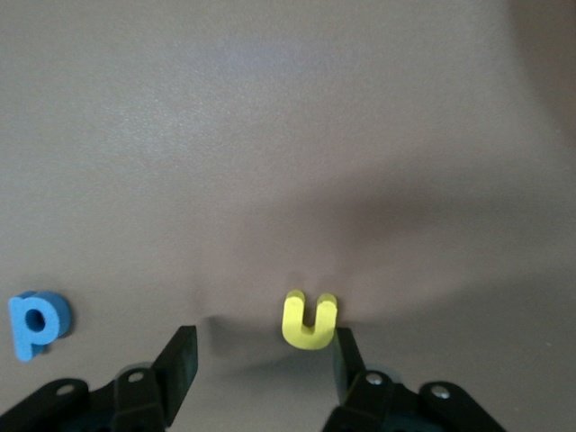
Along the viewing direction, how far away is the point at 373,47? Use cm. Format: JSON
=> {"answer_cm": 13.9}
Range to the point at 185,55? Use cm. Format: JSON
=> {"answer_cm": 14.8}
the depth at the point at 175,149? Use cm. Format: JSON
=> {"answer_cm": 15.4}
